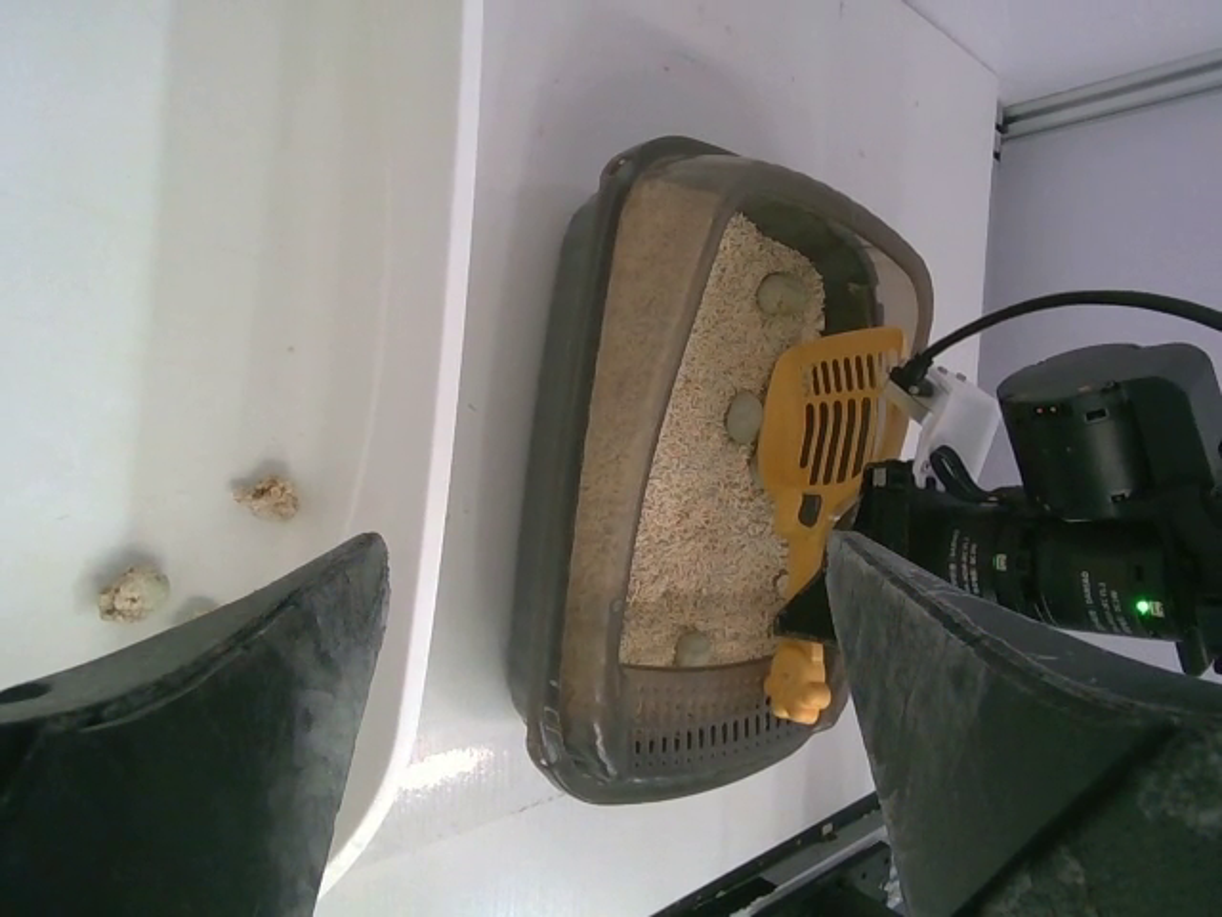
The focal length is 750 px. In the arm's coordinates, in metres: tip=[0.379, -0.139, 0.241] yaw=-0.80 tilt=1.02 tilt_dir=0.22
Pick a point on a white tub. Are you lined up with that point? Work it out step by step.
White tub: at (235, 180)
Going straight down, the gripper lands at: (276, 482)
Error right in the picture ≈ -0.011 m
Error up in the picture ≈ 0.124 m
Picture right, in the arm's axes = (cos(yaw), sin(yaw)) = (cos(-0.80), sin(-0.80)) = (0.697, -0.717)
Picture up, in the arm's axes = (-sin(yaw), cos(yaw)) = (0.717, 0.697)
Move = error right * picture right + error up * picture up = -0.011 * (0.697, -0.717) + 0.124 * (0.717, 0.697) = (0.081, 0.094) m
Target = tip + move = (0.379, -0.139) + (0.081, 0.094) = (0.460, -0.045) m
Length of the move = sqrt(0.081^2 + 0.094^2) = 0.124 m
Lined up (within 0.02 m)? 0.124 >= 0.02, so no
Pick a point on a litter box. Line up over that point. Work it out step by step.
Litter box: at (617, 734)
Going straight down, the gripper lands at: (276, 482)
Error right in the picture ≈ 0.130 m
Error up in the picture ≈ -0.126 m
Picture right, in the arm's axes = (cos(yaw), sin(yaw)) = (cos(-0.80), sin(-0.80)) = (0.697, -0.717)
Picture up, in the arm's axes = (-sin(yaw), cos(yaw)) = (0.717, 0.697)
Move = error right * picture right + error up * picture up = 0.130 * (0.697, -0.717) + (-0.126) * (0.717, 0.697) = (0.000, -0.181) m
Target = tip + move = (0.379, -0.139) + (0.000, -0.181) = (0.379, -0.320) m
Length of the move = sqrt(0.000^2 + (-0.181)^2) = 0.181 m
Already lined up (within 0.02 m)? 0.181 >= 0.02, so no
